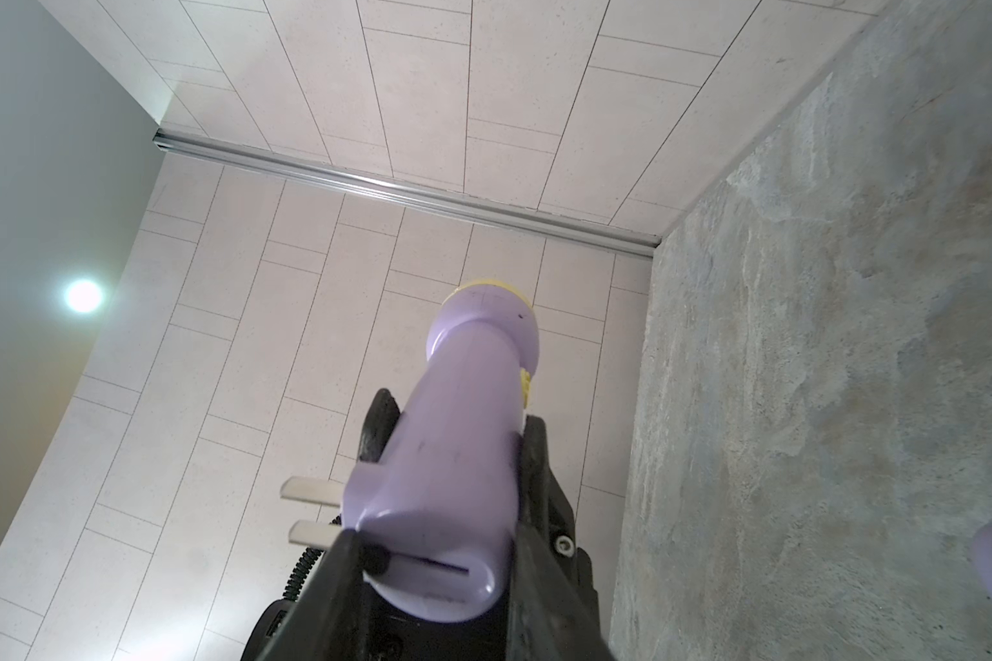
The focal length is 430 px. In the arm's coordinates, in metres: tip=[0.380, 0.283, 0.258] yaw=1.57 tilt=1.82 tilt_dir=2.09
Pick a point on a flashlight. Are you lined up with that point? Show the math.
Flashlight: at (469, 410)
Going straight down, the gripper lands at: (434, 545)
Offset right in the image ≈ 0.035 m
Offset up in the image ≈ 0.011 m
Image right, in the arm's axes = (cos(yaw), sin(yaw)) = (cos(1.57), sin(1.57)) = (0.001, 1.000)
Image up, in the arm's axes = (-sin(yaw), cos(yaw)) = (-1.000, 0.001)
Move = offset right × image right + offset up × image up = 0.035 × (0.001, 1.000) + 0.011 × (-1.000, 0.001) = (-0.011, 0.035) m
New position = tip + move = (0.380, 0.283) + (-0.011, 0.035) = (0.369, 0.318) m
Distance to move = √((-0.011)² + 0.035²) = 0.037 m
Lined up (within 0.02 m)? 0.037 ≥ 0.02, so no
